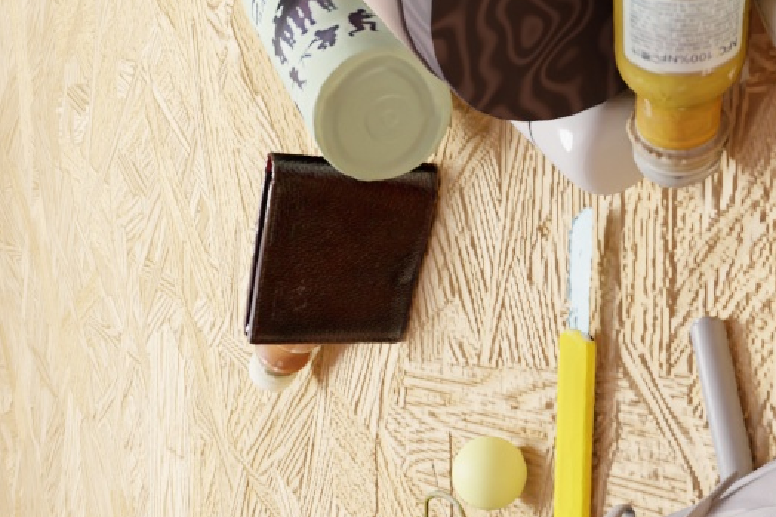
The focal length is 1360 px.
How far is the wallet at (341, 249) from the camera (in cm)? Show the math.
Endpoints: (254, 246), (427, 246)
Physical size ≈ 10.1 cm
Size in the image = 427 - 254 = 173 px
Distance from the camera = focal length * physical size / size in the image = 1360 * 10.1 / 173 = 79.4 cm
